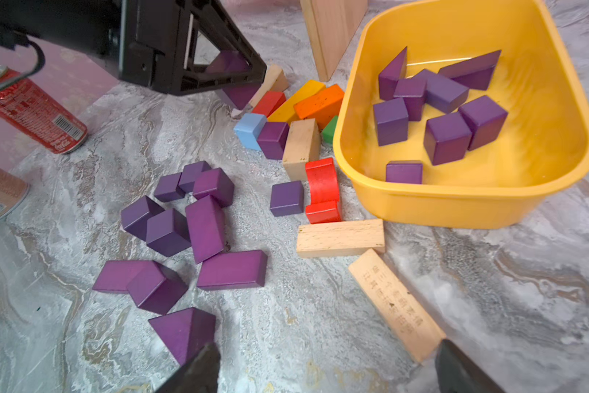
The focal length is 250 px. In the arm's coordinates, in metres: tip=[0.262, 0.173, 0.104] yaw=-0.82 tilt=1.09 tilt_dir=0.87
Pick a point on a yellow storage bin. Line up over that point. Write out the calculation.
Yellow storage bin: at (482, 190)
Going straight down, the gripper lands at: (353, 375)
Error right in the picture ≈ 0.089 m
Error up in the picture ≈ 0.081 m
Picture right, in the arm's axes = (cos(yaw), sin(yaw)) = (cos(-0.82), sin(-0.82)) = (0.682, -0.731)
Picture up, in the arm's axes = (-sin(yaw), cos(yaw)) = (0.731, 0.682)
Move = error right × picture right + error up × picture up = 0.089 × (0.682, -0.731) + 0.081 × (0.731, 0.682) = (0.120, -0.010) m
Goal = tip + move = (0.262, 0.173) + (0.120, -0.010) = (0.382, 0.163) m
Length of the move = √(0.120² + (-0.010)²) = 0.120 m
Lined up before moving (within 0.02 m)? 0.120 ≥ 0.02, so no
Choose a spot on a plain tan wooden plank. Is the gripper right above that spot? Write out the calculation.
Plain tan wooden plank: at (414, 327)
Going straight down, the gripper lands at: (353, 375)
Error right in the picture ≈ 0.044 m
Error up in the picture ≈ 0.023 m
Picture right, in the arm's axes = (cos(yaw), sin(yaw)) = (cos(-0.82), sin(-0.82)) = (0.682, -0.731)
Picture up, in the arm's axes = (-sin(yaw), cos(yaw)) = (0.731, 0.682)
Move = error right × picture right + error up × picture up = 0.044 × (0.682, -0.731) + 0.023 × (0.731, 0.682) = (0.047, -0.016) m
Goal = tip + move = (0.262, 0.173) + (0.047, -0.016) = (0.309, 0.157) m
Length of the move = √(0.047² + (-0.016)²) = 0.050 m
Lined up (within 0.02 m)? 0.050 ≥ 0.02, so no
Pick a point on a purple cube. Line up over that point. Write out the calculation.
Purple cube: at (485, 116)
Going straight down, the gripper lands at: (353, 375)
Error right in the picture ≈ 0.130 m
Error up in the picture ≈ 0.175 m
Picture right, in the arm's axes = (cos(yaw), sin(yaw)) = (cos(-0.82), sin(-0.82)) = (0.682, -0.731)
Picture up, in the arm's axes = (-sin(yaw), cos(yaw)) = (0.731, 0.682)
Move = error right × picture right + error up × picture up = 0.130 × (0.682, -0.731) + 0.175 × (0.731, 0.682) = (0.217, 0.024) m
Goal = tip + move = (0.262, 0.173) + (0.217, 0.024) = (0.479, 0.197) m
Length of the move = √(0.217² + 0.024²) = 0.218 m
Lined up before moving (within 0.02 m)? 0.218 ≥ 0.02, so no
